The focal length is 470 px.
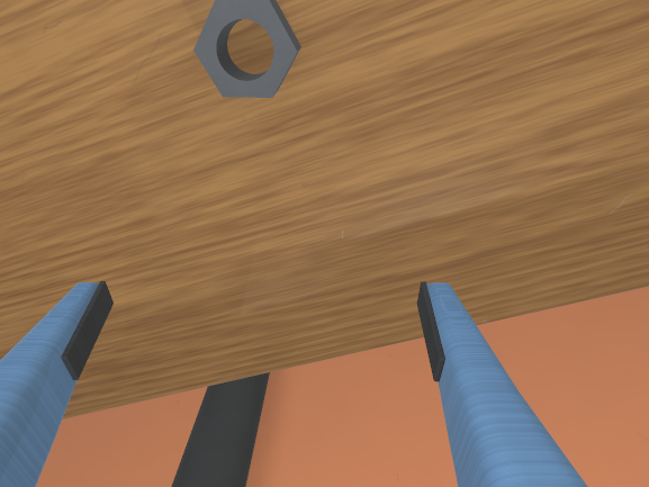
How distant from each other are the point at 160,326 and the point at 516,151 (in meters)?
0.227

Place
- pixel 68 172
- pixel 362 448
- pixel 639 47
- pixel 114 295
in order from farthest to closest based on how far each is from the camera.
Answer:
pixel 362 448 > pixel 114 295 > pixel 68 172 > pixel 639 47

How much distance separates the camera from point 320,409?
715mm

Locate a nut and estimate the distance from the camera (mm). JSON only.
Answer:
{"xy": [221, 57], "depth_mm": 203}

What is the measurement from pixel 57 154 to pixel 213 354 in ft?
0.487

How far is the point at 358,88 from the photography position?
22.1cm

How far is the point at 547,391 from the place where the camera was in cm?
61.5

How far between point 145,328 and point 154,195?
0.093 meters

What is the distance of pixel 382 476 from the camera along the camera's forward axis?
1.925 ft

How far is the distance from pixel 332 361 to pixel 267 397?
122mm

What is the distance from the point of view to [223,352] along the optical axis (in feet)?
0.985

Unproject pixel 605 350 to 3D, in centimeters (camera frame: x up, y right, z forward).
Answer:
(-14.2, 37.4, 64.2)

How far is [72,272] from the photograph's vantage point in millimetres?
277

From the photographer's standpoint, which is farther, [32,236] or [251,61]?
[32,236]

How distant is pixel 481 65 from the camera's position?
0.704ft

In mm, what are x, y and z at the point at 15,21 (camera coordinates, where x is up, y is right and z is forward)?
(103, -144, 214)

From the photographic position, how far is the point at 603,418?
560 mm

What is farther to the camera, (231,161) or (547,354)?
(547,354)
